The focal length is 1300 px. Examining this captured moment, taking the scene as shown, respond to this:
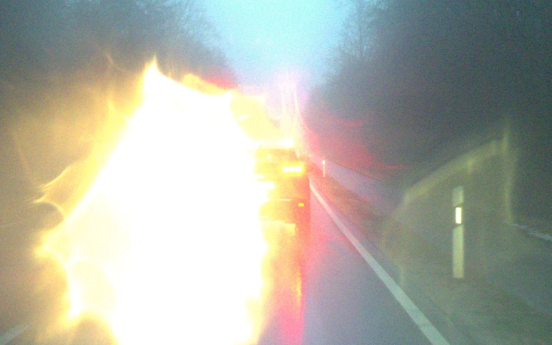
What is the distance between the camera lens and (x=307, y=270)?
824 inches

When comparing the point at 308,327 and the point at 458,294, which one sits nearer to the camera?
the point at 458,294

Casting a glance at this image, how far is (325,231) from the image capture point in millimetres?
20961

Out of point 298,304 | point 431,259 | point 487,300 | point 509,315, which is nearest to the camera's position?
point 509,315

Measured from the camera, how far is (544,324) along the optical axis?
1108 centimetres

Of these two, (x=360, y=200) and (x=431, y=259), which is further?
(x=360, y=200)

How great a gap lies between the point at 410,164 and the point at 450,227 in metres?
0.87

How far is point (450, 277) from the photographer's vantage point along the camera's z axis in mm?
15136

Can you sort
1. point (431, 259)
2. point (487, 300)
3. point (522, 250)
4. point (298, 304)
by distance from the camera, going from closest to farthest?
point (487, 300) → point (522, 250) → point (431, 259) → point (298, 304)

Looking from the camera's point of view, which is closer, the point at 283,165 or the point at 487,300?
the point at 487,300

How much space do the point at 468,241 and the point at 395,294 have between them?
70.4 inches

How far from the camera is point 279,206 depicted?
20882 mm

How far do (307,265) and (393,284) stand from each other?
246 inches

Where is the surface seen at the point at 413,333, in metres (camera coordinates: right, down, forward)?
(1.14, 1.32, 10.72)

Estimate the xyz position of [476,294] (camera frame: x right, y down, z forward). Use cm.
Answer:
(216, 131, 1400)

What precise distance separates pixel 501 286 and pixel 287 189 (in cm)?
659

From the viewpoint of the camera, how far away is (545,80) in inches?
2092

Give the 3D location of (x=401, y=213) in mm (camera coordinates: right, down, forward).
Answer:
(1460, 478, 15130)

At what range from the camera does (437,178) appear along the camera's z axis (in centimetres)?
1506

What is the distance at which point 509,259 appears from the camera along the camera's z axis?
14908mm

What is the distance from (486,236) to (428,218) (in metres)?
0.69

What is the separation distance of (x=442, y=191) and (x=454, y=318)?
3.02 metres

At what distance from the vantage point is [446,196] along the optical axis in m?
15.0
